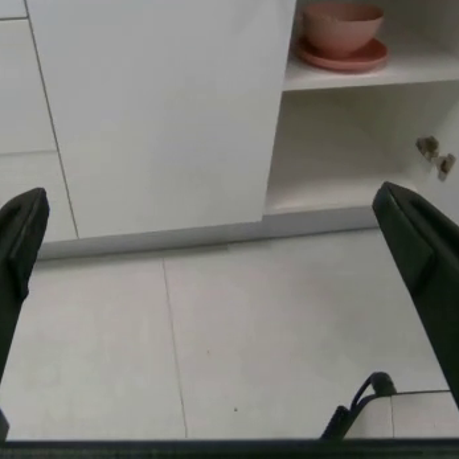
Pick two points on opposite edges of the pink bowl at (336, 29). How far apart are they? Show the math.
Real span ≈ 13.2 cm
Opposite edges: (303, 29), (378, 29)
Span in the image = 378 - 303 = 75 px
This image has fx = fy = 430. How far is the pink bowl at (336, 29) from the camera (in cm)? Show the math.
Distance from the camera = focal length * real span / span in the image = 430 * 13.2 / 75 = 75.7 cm
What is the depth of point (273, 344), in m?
0.818
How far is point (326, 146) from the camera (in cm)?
107.0
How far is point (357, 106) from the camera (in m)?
1.110
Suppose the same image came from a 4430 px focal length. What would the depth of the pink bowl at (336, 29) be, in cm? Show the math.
Distance from the camera = focal length * real span / span in the image = 4430 * 13.2 / 75 = 779.7 cm
